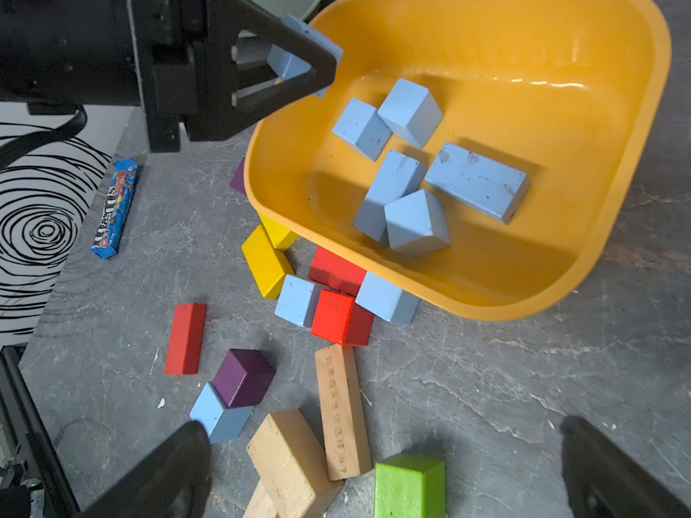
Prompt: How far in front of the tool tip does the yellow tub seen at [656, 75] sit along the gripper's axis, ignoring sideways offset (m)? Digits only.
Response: 0.096

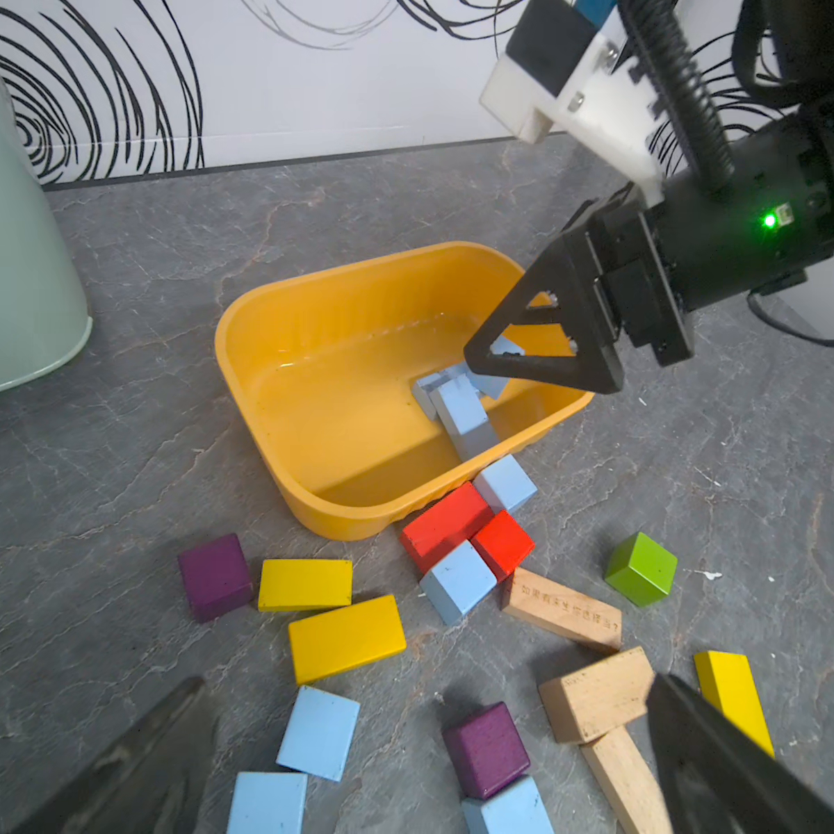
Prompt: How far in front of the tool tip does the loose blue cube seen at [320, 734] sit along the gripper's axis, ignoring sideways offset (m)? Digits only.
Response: 0.067

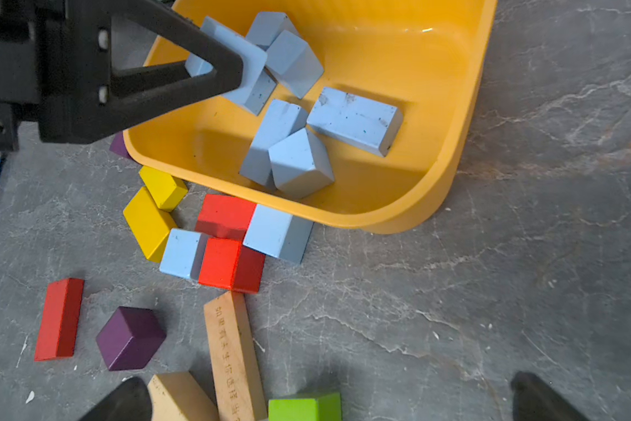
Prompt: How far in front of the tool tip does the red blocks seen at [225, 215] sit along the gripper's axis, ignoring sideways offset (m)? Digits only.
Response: 0.170

